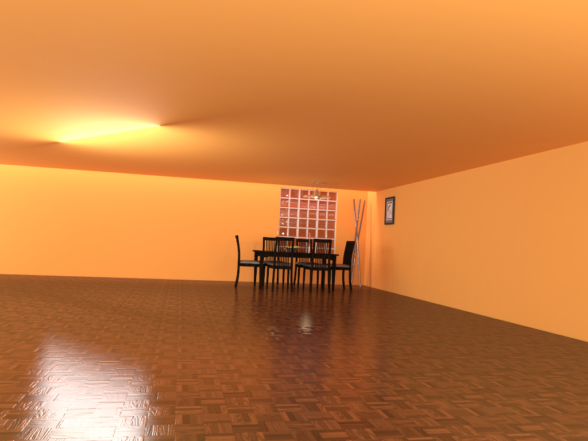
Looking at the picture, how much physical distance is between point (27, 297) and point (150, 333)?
244 centimetres

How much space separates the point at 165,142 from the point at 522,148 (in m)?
3.59

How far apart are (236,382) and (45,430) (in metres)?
0.95

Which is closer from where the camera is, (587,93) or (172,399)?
(172,399)

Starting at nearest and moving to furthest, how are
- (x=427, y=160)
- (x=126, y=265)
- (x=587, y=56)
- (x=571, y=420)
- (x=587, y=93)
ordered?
(x=571, y=420)
(x=587, y=56)
(x=587, y=93)
(x=427, y=160)
(x=126, y=265)

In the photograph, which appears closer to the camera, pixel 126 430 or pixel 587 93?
pixel 126 430

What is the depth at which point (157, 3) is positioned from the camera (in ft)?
7.24

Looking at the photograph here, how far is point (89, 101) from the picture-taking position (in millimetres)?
3883

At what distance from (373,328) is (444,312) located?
5.78 feet

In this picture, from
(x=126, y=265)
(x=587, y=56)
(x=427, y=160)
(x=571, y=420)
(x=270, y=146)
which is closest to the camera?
(x=571, y=420)

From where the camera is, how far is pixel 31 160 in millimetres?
7261

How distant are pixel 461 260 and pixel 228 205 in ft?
14.1

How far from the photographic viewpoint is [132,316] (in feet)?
14.6

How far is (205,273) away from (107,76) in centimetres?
592

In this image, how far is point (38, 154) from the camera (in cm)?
664

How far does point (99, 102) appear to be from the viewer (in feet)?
12.8

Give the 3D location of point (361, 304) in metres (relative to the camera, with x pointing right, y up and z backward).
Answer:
(0.83, -1.04, -6.27)

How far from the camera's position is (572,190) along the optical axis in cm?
455

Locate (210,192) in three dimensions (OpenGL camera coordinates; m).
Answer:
(-1.47, 0.49, -8.94)

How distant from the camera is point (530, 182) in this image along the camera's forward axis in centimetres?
510

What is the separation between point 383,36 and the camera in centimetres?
244

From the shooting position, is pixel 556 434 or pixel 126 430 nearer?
pixel 126 430

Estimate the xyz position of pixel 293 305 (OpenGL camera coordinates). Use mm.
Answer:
(-3, -977, -5872)
